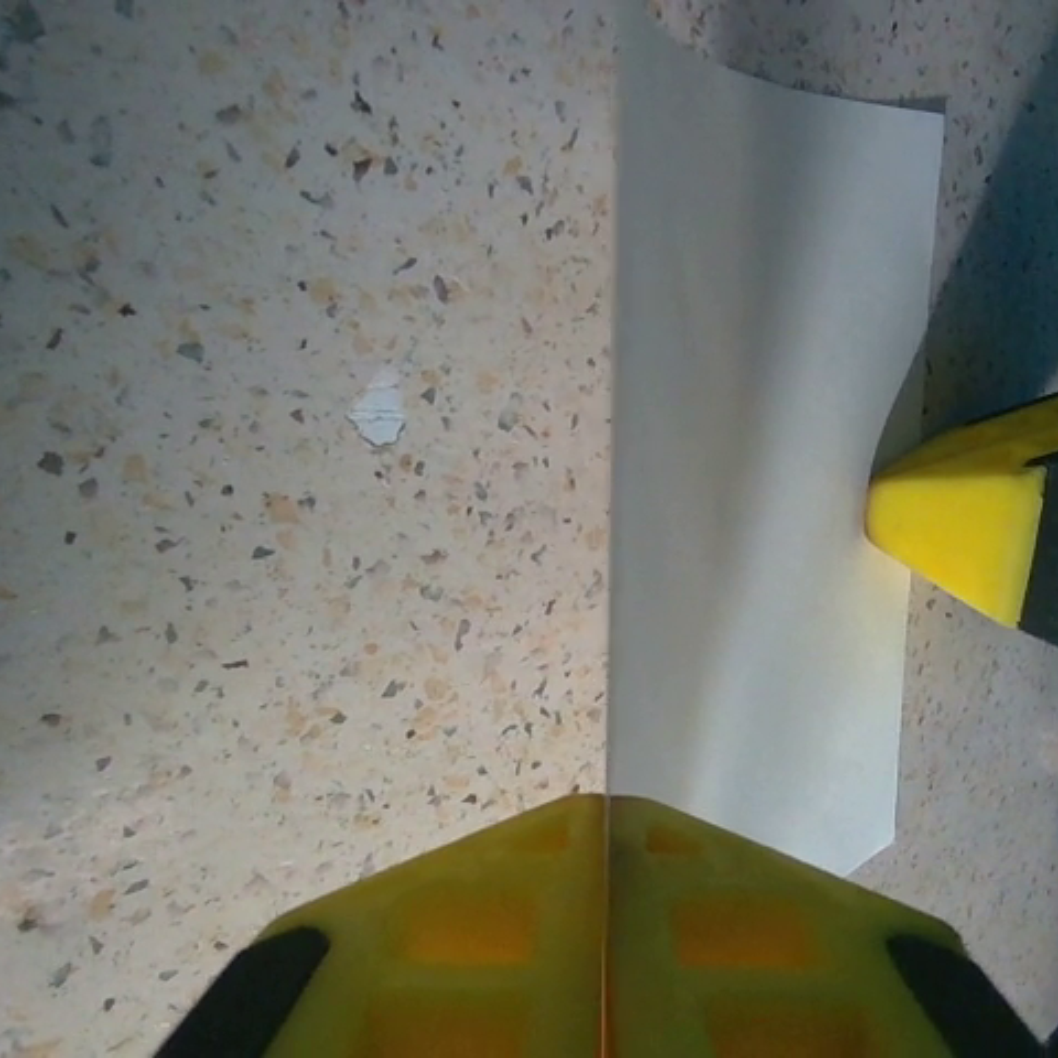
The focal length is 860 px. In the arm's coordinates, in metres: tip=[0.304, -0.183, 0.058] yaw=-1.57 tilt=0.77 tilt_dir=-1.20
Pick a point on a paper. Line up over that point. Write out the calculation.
Paper: at (776, 208)
Going straight down, the gripper lands at: (390, 703)
Offset right in the image ≈ 0.084 m
Offset up in the image ≈ 0.078 m
Image right, in the arm's axes = (cos(yaw), sin(yaw)) = (cos(-1.57), sin(-1.57)) = (0.001, -1.000)
Image up, in the arm's axes = (-sin(yaw), cos(yaw)) = (1.000, 0.001)
Move = offset right × image right + offset up × image up = 0.084 × (0.001, -1.000) + 0.078 × (1.000, 0.001) = (0.078, -0.084) m
Target = tip + move = (0.304, -0.183) + (0.078, -0.084) = (0.382, -0.267) m
Length of the move = √(0.078² + (-0.084)²) = 0.115 m
Already lined up (within 0.02 m)? 0.115 ≥ 0.02, so no
